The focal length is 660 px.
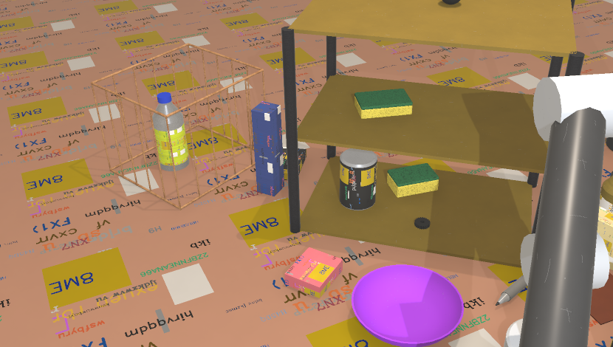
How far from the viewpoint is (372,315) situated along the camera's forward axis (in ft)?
3.574

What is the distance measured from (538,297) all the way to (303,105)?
1148mm

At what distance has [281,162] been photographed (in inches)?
54.37

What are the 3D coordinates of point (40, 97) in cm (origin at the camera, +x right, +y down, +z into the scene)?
(-73.3, -20.8, 181.3)

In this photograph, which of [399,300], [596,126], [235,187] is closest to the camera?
[596,126]

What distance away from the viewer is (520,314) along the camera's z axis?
1.094 m

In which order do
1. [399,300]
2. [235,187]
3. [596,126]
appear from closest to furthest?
1. [596,126]
2. [399,300]
3. [235,187]

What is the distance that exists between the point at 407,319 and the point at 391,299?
0.051m

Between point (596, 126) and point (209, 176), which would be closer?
point (596, 126)

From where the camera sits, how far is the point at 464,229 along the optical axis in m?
1.278

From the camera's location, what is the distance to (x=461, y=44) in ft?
3.288

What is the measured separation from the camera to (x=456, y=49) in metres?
2.037

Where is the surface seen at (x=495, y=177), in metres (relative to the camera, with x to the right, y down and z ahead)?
(0.413, 0.009, 1.438)

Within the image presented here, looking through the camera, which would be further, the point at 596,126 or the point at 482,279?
the point at 482,279

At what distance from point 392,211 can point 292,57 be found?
41.2 cm

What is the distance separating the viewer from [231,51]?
6.758ft

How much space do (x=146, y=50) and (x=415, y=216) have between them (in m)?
1.153

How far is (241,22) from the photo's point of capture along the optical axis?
89.42 inches

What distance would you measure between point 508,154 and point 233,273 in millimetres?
527

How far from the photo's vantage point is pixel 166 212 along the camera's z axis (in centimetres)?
135.3

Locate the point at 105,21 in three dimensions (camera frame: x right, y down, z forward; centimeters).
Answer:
(-70.4, -53.5, 231.2)

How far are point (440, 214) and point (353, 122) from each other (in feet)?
0.888
